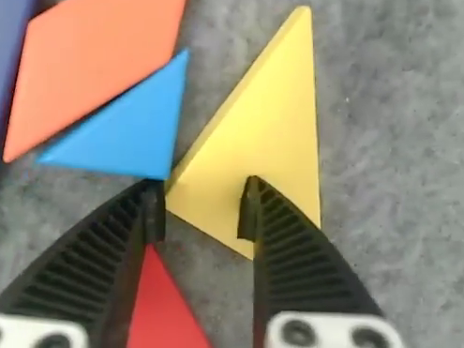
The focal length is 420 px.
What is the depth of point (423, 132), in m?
0.143
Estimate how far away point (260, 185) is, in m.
0.123
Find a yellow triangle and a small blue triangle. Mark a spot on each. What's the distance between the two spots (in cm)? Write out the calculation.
Yellow triangle: pixel (263, 123), depth ≈ 12.3 cm
Small blue triangle: pixel (123, 129), depth ≈ 10.9 cm
Offset in the image plane ≈ 3.8 cm
Depth offset = 12.3 - 10.9 = 1.4 cm
Straight-line distance = √(offset in the image plane² + depth offset²) = √(3.8² + 1.4²) = 4.0 cm
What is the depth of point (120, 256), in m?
0.092
